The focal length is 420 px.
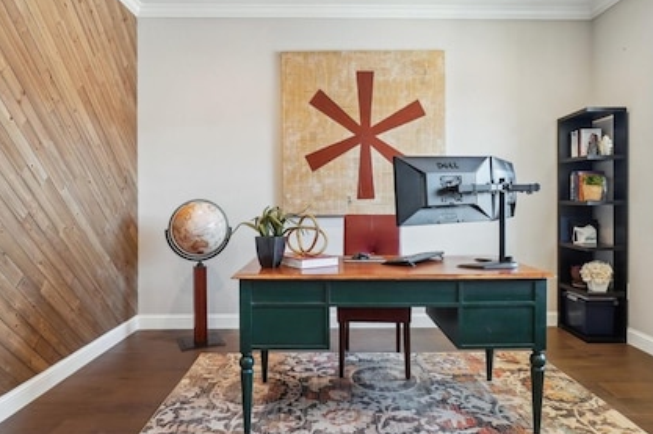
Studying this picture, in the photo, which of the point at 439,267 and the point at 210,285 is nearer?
the point at 439,267

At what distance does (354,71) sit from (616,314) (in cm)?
288

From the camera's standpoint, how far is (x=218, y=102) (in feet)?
11.9

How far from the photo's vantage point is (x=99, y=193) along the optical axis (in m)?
3.03

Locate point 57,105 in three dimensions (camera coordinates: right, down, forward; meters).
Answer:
(-1.62, -0.68, 2.56)

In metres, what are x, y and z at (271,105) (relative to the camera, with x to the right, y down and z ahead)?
(-0.47, -0.97, 3.63)

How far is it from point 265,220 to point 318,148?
1.59 meters

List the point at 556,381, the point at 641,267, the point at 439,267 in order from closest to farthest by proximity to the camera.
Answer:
the point at 439,267 → the point at 556,381 → the point at 641,267

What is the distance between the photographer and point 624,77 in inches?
124

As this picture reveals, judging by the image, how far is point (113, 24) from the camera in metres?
3.22

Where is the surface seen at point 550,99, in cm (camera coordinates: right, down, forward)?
(198, -104, 357)

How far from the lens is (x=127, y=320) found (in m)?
3.50

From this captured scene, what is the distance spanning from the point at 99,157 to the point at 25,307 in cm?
116

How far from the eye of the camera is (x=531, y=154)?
3585 mm

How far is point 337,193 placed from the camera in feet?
11.7

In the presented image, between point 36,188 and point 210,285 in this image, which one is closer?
point 36,188

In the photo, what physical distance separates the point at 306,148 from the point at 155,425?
7.53ft

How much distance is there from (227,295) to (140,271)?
0.78 m

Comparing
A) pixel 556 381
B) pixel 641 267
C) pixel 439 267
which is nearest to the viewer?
pixel 439 267

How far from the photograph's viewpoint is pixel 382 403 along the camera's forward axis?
225 centimetres

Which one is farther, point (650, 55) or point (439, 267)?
point (650, 55)

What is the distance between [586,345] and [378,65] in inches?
110

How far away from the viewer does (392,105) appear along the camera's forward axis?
11.7 feet
